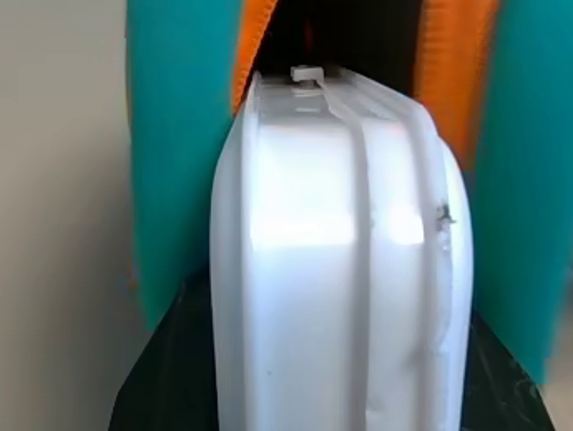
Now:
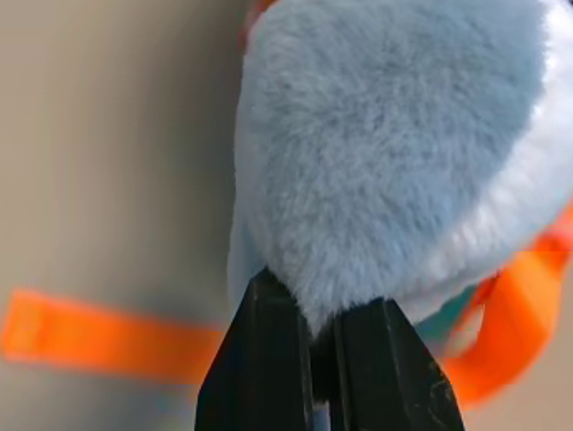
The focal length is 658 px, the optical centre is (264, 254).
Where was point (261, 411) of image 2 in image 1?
on the gripper
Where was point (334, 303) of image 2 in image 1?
moved
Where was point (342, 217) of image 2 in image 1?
out of view
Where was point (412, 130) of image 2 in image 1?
out of view
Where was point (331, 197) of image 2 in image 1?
out of view
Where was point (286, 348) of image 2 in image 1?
on the gripper
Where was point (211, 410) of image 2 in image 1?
on the gripper
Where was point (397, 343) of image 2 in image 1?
on the gripper
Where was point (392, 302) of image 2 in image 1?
on the gripper
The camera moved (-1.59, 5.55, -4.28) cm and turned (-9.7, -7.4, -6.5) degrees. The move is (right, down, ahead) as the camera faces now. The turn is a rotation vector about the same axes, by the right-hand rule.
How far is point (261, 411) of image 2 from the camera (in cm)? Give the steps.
In image 1: it moves with the camera, so can't triangulate
Depth by eye ≈ 8.0 cm
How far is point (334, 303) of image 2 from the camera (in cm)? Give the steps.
In image 1: it moved, so can't triangulate
Depth by eye ≈ 10.2 cm
